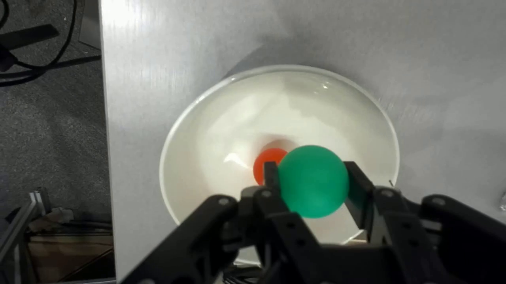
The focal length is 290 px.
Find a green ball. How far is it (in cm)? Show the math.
Pixel: (314, 182)
Edges: (310, 145), (317, 217)
Size in the image = √((317 − 310)² + (217 − 145)²) = 72 px
Real size ≈ 4.0 cm
Distance = focal length × real size / size in the image = 290 × 4.0 / 72 = 16.1 cm
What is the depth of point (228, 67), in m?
0.244
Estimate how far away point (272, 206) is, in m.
0.116
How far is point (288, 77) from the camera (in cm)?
22.9
